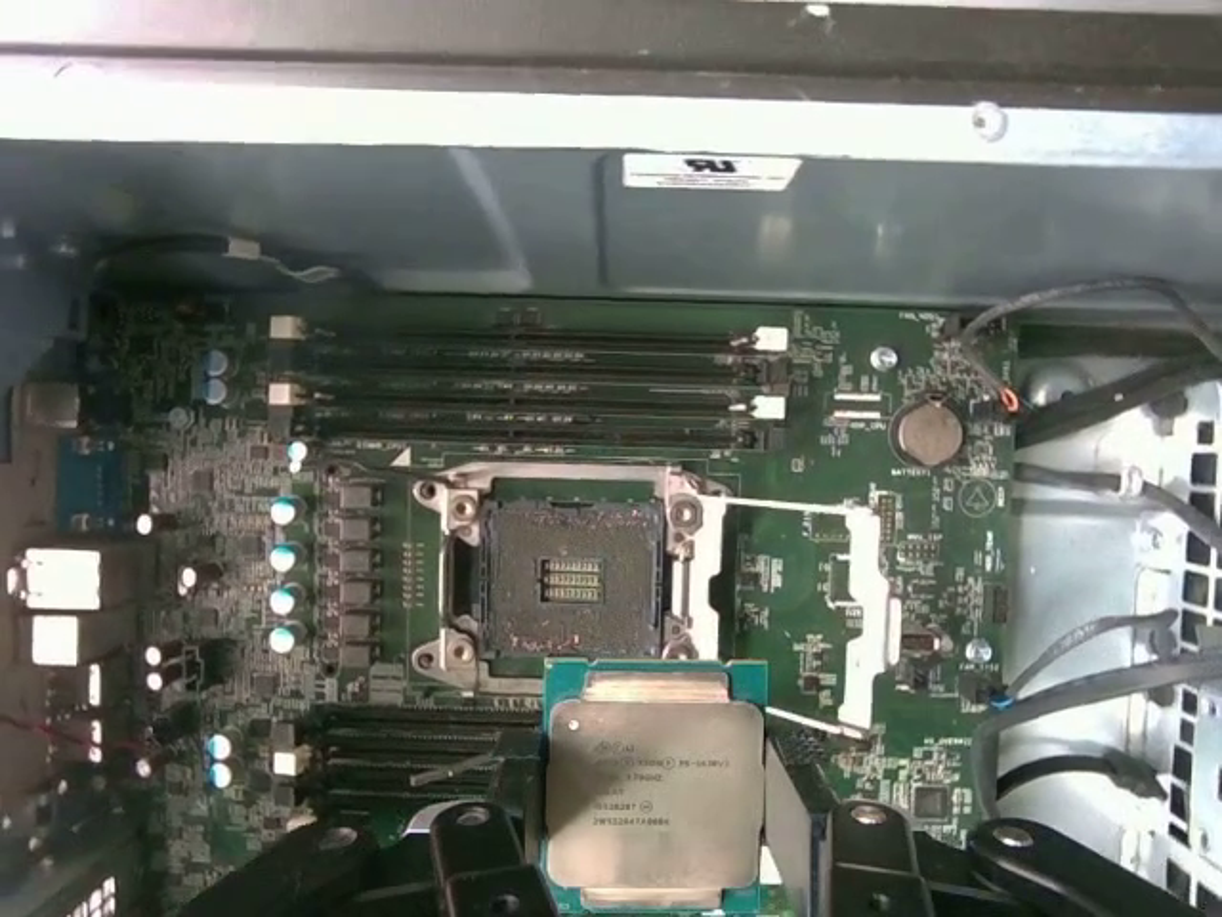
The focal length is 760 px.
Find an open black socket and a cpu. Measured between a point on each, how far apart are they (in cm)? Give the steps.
Open black socket: at (568, 575), depth ≈ 24.6 cm
Cpu: at (653, 791), depth ≈ 14.6 cm
Gap across the image ≈ 3.6 cm
Depth gap = 24.6 − 14.6 = 10.0 cm
Total distance = √(gap across the image² + depth gap²) = √(3.6² + 10.0²) = 10.6 cm
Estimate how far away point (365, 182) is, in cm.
15.0
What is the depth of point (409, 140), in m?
0.095
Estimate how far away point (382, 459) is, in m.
0.248
